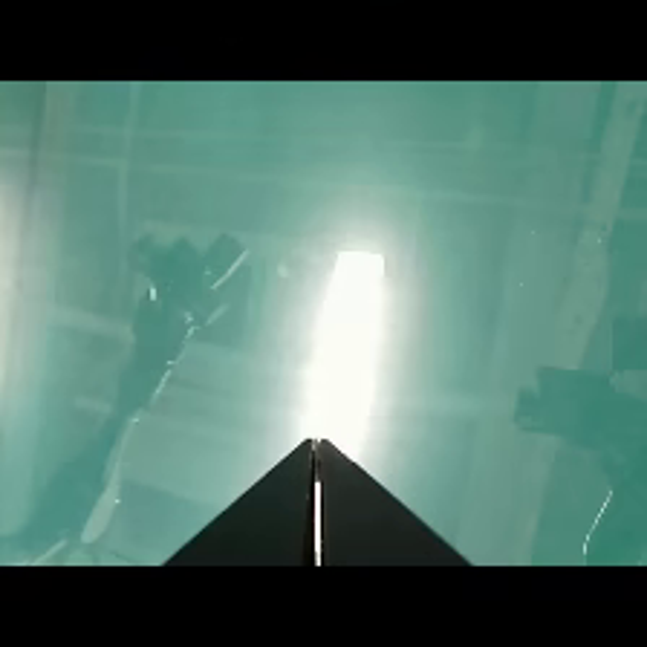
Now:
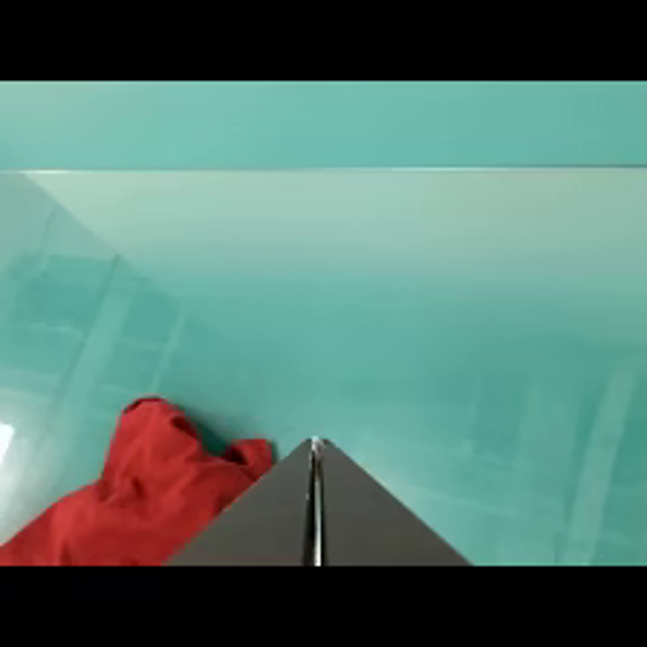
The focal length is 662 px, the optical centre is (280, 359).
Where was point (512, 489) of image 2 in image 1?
[473, 160]
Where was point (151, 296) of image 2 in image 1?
out of view
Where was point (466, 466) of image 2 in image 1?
[411, 139]
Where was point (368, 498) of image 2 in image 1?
on the gripper
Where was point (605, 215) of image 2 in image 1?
out of view
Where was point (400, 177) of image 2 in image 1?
out of view
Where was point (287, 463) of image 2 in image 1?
on the gripper
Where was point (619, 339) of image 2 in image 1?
out of view
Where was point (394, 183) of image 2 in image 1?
out of view
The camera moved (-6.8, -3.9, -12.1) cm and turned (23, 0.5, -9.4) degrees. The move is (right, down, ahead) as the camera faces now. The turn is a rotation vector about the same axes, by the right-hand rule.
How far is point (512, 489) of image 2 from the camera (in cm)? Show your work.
Match in image 1: (473, 160)
Lens distortion: small
Without the rotation = (473, 160) rotated by (-23, -0.5, 9.4) degrees = (469, 463)
Disparity in x = 469 − 512 = -43 px
Pixels from centre = 469 − 280 = 189 px
Depth = (focal length × move right − pixels from centre × move ahead) ÷ disparity = (662 × (-6.8) − 189 × (-12.1)) ÷ (-43) = (-4501.6 − (-2286.9)) ÷ (-43) = -2214.7 ÷ (-43) = 51.5 cm
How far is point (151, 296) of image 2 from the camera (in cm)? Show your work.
Match in image 1: out of view, so can't triangulate
Estimated depth ≈ 73.4 cm
